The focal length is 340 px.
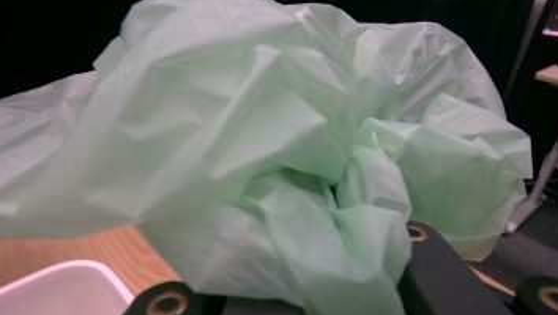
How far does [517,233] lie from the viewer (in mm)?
1555

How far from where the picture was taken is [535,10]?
1.532m

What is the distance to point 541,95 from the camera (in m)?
1.633

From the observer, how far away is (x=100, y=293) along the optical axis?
27.7 centimetres

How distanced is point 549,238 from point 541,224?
106 mm

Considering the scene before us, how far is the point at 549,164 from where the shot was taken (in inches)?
63.93

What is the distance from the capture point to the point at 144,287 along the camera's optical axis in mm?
442

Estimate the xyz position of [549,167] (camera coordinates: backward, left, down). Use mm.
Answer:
(-1626, -1344, 51)

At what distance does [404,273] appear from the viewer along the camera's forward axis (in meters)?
0.066

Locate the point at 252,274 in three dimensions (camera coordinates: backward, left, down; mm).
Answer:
(-61, 5, 21)

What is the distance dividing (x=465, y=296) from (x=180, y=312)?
0.160ft

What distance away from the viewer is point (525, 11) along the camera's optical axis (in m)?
1.463

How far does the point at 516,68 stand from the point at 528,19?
0.238 metres

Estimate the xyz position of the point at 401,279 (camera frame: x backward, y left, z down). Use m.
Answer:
(-0.066, -0.024, 0.024)

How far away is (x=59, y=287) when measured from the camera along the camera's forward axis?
0.904 ft

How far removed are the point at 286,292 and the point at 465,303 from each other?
0.030 meters

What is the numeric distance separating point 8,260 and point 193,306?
1.818ft
